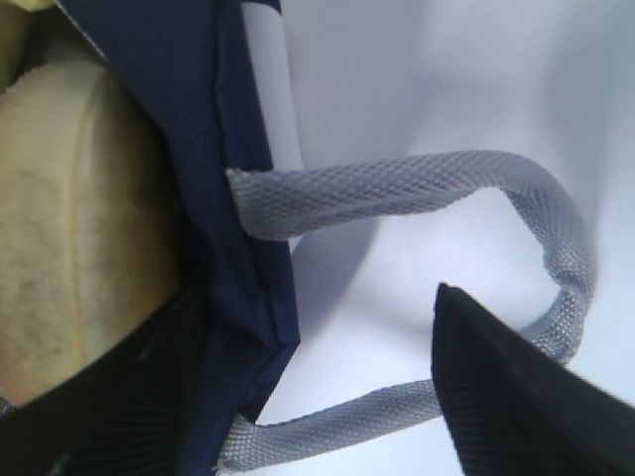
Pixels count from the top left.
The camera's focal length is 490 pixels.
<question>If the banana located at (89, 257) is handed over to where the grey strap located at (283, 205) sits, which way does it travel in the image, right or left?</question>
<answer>right</answer>
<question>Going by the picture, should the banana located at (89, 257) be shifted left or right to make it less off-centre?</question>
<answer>right</answer>
